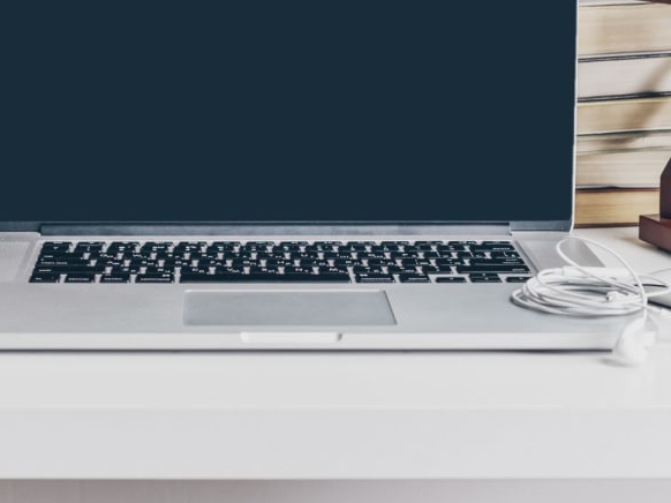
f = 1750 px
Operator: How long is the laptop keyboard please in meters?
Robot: Roughly 0.272 metres at its longest.
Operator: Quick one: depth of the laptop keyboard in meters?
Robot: About 0.971 metres from the camera.
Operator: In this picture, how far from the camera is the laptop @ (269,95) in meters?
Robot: It's roughly 1.039 metres from the lens.
